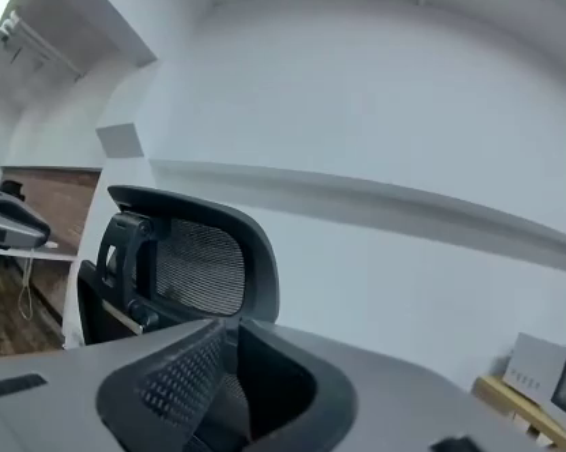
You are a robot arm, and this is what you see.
What's the depth to the spot at pixel (53, 302)?
(A) 61 cm (B) 30 cm (C) 251 cm (D) 124 cm
D
Camera-wise, the spot at pixel (403, 349) or the spot at pixel (173, 124), which is closer?
(A) the spot at pixel (173, 124) (B) the spot at pixel (403, 349)
B
If you measured straight from the spot at pixel (53, 302) to the spot at pixel (173, 124) with a ruler, what would you get?
(A) 221 cm (B) 358 cm
A
For this image, is the spot at pixel (279, 252) less than 70 cm away from the camera?
(A) No (B) Yes
A
